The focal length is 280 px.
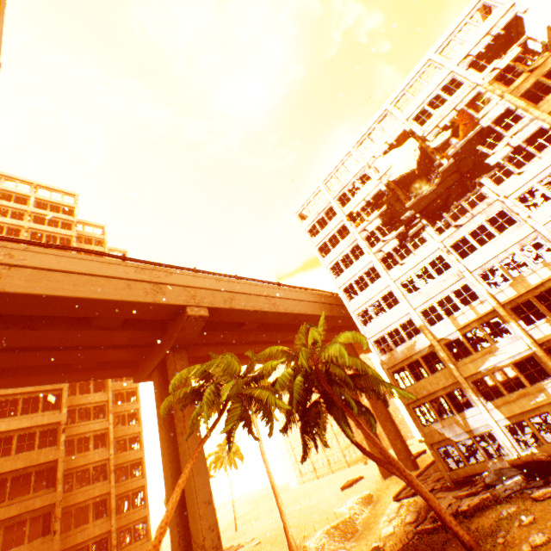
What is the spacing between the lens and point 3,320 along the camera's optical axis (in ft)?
50.5

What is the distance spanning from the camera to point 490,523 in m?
10.8

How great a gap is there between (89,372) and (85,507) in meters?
23.7

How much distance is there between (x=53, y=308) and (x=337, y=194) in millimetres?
27222

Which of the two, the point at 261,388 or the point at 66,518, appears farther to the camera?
the point at 66,518

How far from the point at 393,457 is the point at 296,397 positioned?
17.3 ft

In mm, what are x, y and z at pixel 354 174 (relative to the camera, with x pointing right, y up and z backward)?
(8511, 10930, -29766)

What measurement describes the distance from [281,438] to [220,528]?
29754 mm

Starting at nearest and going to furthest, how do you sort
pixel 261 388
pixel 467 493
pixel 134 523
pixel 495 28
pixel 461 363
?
pixel 261 388 → pixel 467 493 → pixel 461 363 → pixel 495 28 → pixel 134 523

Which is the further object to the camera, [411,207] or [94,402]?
[94,402]

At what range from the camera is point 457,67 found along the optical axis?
23.5 m

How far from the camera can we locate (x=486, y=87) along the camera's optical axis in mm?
21719

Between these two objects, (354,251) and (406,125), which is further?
(354,251)

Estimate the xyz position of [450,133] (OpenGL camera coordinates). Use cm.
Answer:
(1932, 1571, -3038)

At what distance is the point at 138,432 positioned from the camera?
36.5 m

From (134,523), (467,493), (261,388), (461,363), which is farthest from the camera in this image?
(134,523)

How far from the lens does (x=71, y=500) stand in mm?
25547

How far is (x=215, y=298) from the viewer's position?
21.5 metres

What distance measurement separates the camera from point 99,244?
47469 millimetres

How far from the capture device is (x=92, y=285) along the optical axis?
52.4 feet

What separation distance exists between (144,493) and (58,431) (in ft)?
50.6

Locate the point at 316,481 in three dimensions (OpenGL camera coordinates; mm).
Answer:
(8475, -42731, -57094)

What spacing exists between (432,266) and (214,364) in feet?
76.2
